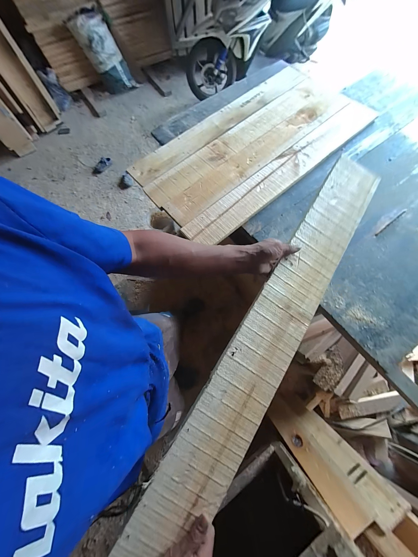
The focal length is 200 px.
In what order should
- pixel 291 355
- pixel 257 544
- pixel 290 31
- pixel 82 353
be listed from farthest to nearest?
1. pixel 290 31
2. pixel 257 544
3. pixel 291 355
4. pixel 82 353

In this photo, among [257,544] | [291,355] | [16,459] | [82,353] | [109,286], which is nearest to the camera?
[16,459]

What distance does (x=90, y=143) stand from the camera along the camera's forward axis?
2.040 m

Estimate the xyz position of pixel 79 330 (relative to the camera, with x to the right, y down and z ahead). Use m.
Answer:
(-0.142, 0.057, 0.221)

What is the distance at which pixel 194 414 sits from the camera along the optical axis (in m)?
0.381

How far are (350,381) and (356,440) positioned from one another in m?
0.409

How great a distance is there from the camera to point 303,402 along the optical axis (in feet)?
3.695

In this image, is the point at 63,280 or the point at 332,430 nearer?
the point at 63,280

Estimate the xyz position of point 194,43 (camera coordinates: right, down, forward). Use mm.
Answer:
(-138, -2236, 1919)

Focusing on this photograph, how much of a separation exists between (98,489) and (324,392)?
1.112 m

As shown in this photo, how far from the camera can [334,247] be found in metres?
0.501

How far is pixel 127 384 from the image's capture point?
1.023 feet

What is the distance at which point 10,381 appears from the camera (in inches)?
6.10

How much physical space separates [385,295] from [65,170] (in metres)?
2.645

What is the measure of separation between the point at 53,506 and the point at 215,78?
2795 millimetres

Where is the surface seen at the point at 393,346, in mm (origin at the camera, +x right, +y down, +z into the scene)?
(544, 201, 594)

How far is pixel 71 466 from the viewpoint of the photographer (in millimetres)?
198

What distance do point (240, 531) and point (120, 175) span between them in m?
2.406

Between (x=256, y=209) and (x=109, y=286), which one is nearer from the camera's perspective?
(x=109, y=286)

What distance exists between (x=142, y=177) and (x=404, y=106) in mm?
1218

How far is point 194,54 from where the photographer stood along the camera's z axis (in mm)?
1994

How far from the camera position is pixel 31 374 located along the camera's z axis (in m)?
0.169

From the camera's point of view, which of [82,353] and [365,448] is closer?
[82,353]
